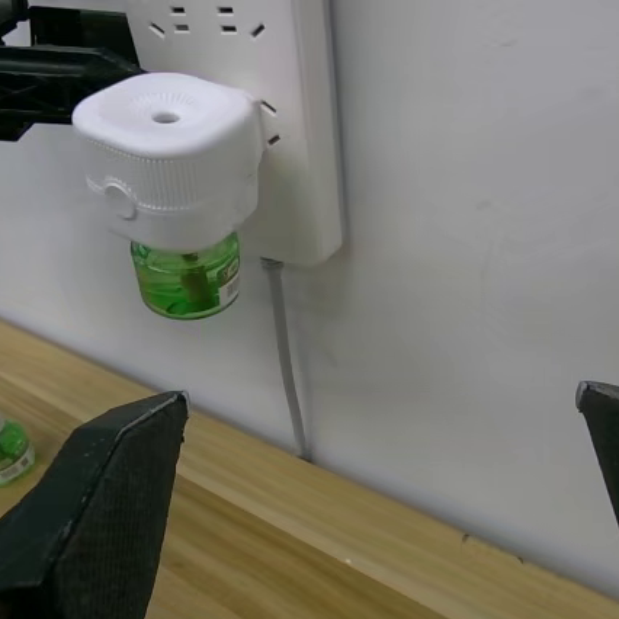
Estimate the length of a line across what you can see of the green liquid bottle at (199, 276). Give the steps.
Physical size ≈ 4.3 cm
Opposite edges: (138, 283), (239, 273)
Apparent size = √((239 - 138)² + (283 - 273)²) = 101 px
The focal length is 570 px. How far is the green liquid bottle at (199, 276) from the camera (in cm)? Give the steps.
Distance = focal length · physical size / apparent size = 570 · 4.3 / 101 = 24.3 cm
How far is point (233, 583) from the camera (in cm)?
32.1
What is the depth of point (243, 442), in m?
0.41
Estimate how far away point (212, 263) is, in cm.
23.2
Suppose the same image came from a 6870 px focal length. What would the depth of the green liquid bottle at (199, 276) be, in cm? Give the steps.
Distance = focal length · physical size / apparent size = 6870 · 4.3 / 101 = 292.5 cm
